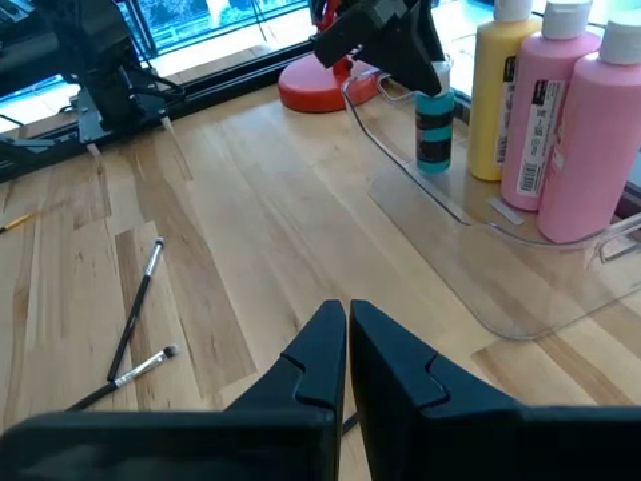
Is pixel (x=231, y=86) more in the foreground than pixel (x=436, y=226)? No
Pixel (x=231, y=86) to pixel (x=436, y=226), how far? 0.411 m
Do you think pixel (x=638, y=115) or pixel (x=18, y=275) is closer to the camera? Pixel (x=638, y=115)
Report the depth value at pixel (x=287, y=71). 0.625 m
